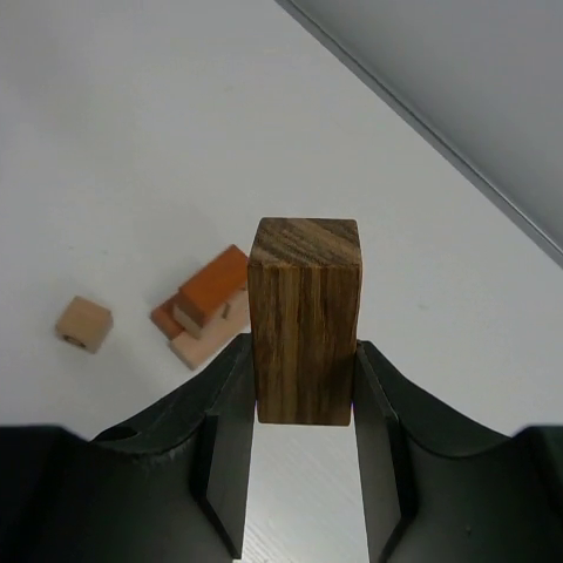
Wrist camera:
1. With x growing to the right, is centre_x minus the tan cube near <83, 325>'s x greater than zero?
Yes
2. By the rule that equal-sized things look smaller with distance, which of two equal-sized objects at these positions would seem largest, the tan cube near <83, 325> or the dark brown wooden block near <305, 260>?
The dark brown wooden block
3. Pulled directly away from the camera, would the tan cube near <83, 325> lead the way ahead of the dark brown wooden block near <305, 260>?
Yes
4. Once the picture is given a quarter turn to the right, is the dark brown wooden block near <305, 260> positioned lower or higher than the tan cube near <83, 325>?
Lower
